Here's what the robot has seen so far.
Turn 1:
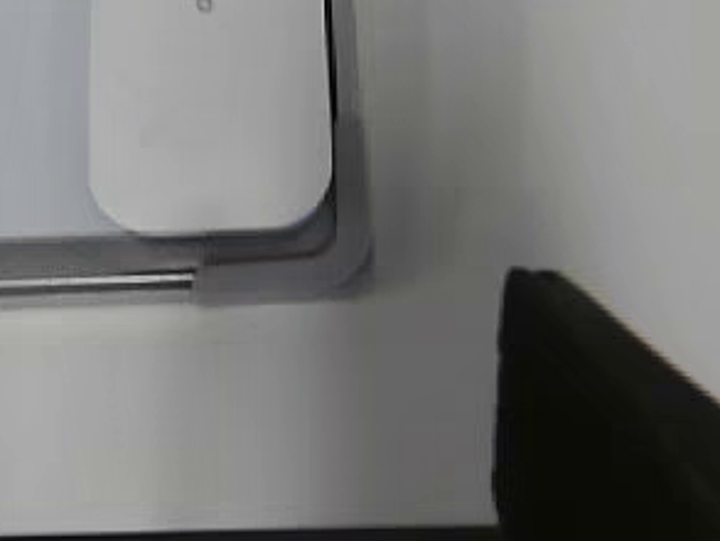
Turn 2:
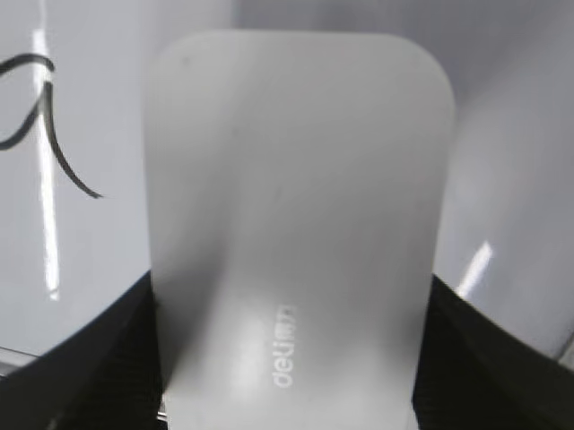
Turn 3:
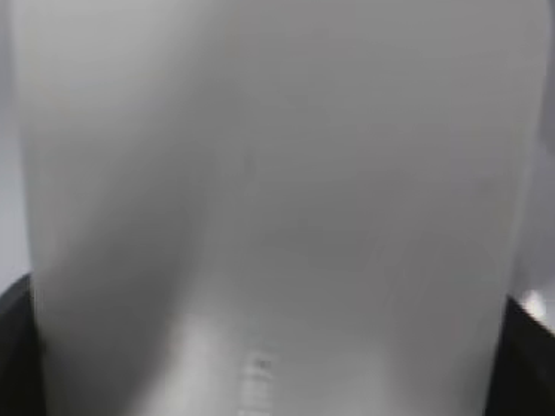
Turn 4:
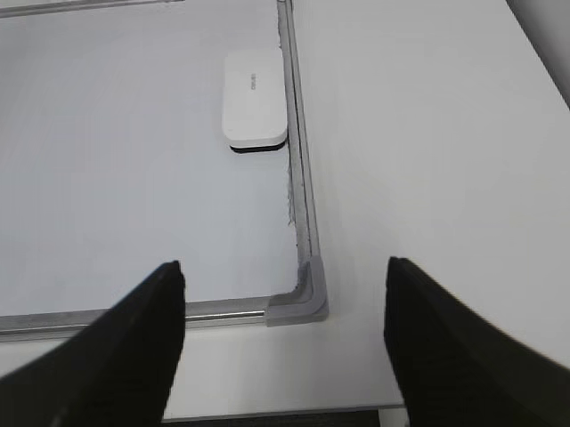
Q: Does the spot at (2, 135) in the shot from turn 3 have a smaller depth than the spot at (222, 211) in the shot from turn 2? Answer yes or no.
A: no
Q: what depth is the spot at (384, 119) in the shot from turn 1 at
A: 34.3 cm
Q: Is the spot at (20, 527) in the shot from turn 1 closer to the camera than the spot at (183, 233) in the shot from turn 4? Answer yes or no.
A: yes
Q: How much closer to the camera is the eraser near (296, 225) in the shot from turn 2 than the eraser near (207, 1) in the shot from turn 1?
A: 21.8 cm
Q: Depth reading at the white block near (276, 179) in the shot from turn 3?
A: 9.5 cm
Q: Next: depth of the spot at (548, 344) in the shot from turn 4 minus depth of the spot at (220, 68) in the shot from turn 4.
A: -19.5 cm
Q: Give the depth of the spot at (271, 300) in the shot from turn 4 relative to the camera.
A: 33.7 cm
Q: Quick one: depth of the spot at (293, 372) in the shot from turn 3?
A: 10.5 cm
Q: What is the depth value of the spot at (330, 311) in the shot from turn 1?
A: 33.2 cm
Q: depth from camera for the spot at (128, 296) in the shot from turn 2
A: 9.6 cm
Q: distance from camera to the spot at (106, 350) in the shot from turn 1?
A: 32.9 cm
